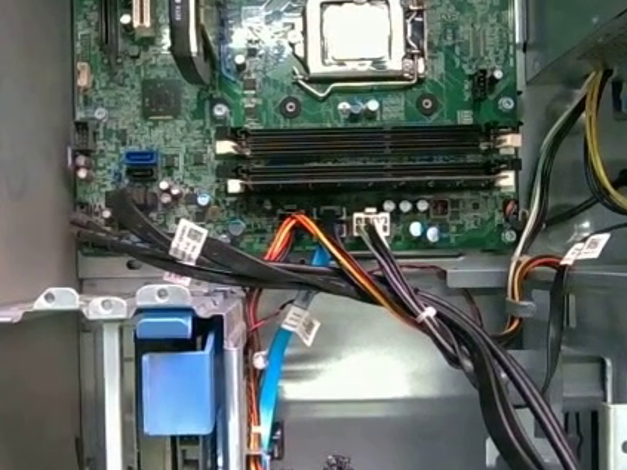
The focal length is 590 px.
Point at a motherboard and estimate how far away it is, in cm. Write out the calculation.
Pixel: (282, 58)
Endpoints: (74, 78), (515, 78)
Size in the image = 515 - 74 = 441 px
Physical size ≈ 24.3 cm
Depth = focal length · physical size / size in the image = 590 · 24.3 / 441 = 32.5 cm
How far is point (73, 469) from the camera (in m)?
0.319
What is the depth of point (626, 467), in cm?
17.7
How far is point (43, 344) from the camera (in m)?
0.289
